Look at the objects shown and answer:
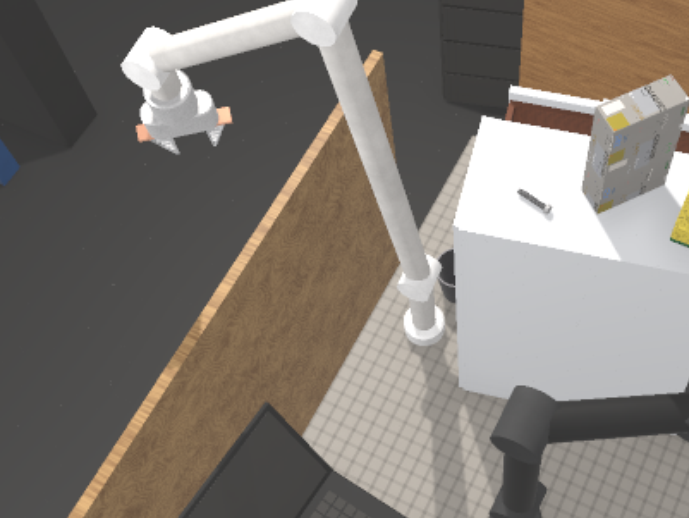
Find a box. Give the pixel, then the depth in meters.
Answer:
(633,143), 1.091 meters

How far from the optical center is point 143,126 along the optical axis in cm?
145.4

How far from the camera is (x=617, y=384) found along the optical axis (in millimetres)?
1492

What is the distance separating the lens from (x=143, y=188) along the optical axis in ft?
9.563

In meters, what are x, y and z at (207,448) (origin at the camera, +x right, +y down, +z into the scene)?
(-0.241, 0.335, 1.851)

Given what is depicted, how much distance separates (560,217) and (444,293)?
21.98 inches

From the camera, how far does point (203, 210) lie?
2859 mm

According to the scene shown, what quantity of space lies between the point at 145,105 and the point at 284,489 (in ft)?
1.984

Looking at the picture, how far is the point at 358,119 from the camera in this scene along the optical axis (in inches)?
48.14

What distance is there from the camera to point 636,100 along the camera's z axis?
1.068 metres

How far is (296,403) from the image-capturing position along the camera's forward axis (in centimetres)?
221.1

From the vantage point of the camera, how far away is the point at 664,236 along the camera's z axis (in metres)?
1.179

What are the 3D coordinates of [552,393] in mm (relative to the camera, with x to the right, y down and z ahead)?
(328, 212, 1593)
